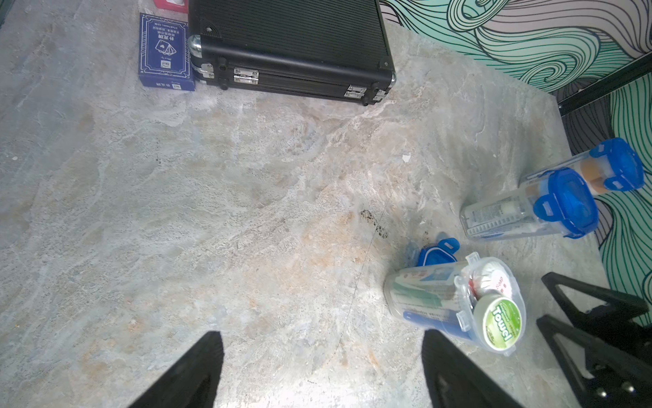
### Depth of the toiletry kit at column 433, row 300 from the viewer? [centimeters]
About 24.3 cm

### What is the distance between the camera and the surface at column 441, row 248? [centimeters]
About 37.8 cm

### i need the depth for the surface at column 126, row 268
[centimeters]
About 25.0 cm

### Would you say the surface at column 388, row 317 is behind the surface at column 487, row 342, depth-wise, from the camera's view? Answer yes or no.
Yes

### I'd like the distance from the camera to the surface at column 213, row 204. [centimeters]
About 29.4 cm

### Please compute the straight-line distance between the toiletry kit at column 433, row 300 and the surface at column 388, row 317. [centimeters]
About 10.5 cm

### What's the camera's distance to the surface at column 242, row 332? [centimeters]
About 26.9 cm

